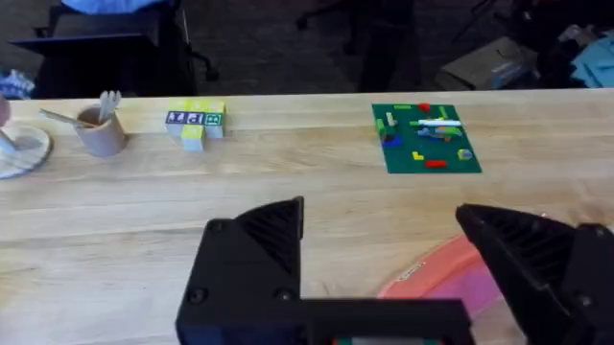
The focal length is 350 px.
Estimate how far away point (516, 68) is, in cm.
208.6
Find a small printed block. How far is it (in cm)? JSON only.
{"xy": [193, 133], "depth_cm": 55.1}
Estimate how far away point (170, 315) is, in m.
0.419
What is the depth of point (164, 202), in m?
0.509
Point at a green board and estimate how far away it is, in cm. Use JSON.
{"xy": [436, 149], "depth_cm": 60.0}
